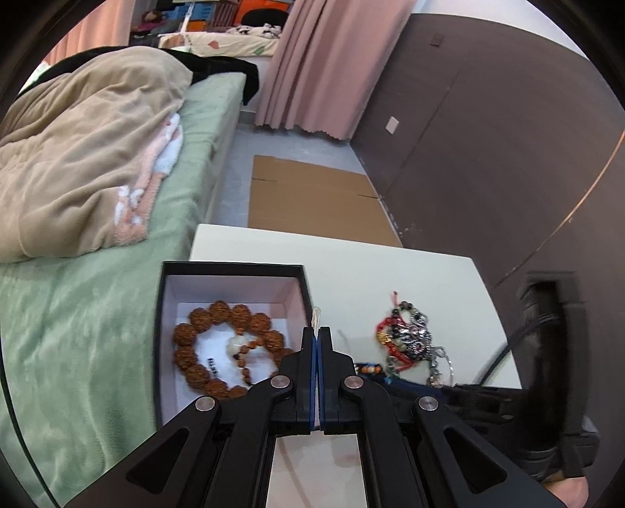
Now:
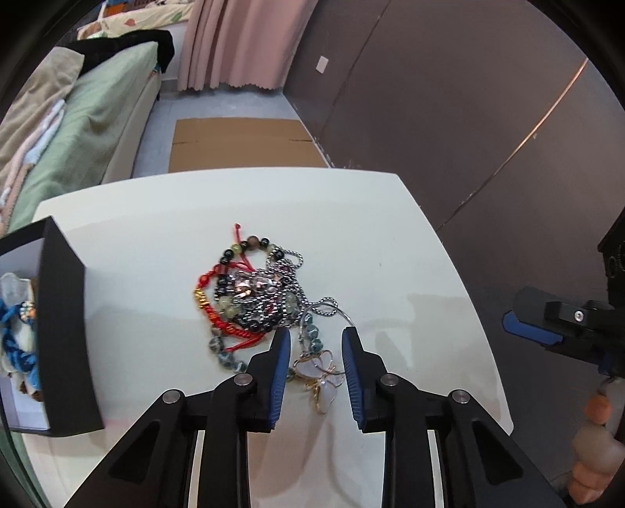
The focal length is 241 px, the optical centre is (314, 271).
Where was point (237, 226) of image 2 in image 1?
[395, 292]
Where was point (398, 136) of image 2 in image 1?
[459, 209]
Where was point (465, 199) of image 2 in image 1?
[509, 272]
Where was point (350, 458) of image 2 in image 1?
hidden
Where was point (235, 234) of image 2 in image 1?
[393, 298]
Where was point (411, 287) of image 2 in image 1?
[479, 341]
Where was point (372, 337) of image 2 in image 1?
[460, 369]
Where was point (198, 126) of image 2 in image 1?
[275, 165]
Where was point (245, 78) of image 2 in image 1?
[318, 125]
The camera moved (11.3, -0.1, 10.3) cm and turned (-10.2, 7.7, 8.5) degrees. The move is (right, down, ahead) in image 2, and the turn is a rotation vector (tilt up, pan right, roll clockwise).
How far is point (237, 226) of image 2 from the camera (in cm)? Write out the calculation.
Match in image 1: (395, 292)
Lens distortion: small
With the camera's turn undone = (395, 292) rotated by (10.2, -7.7, -8.5) degrees = (360, 240)
Shift in x = 360 - 237 = 123 px
Pixels from centre = 360 - 314 = 46 px
Depth = (focal length · move right - pixels from centre · move ahead) / shift = (241 · 11.3 - 46 · 10.3) / 123 = (2723.3 - 473.8) / 123 = 2249.5 / 123 = 18.3 cm
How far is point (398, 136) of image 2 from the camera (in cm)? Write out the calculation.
Match in image 1: (459, 209)
Lens distortion: too large to triangulate
Depth ≈ 65.0 cm
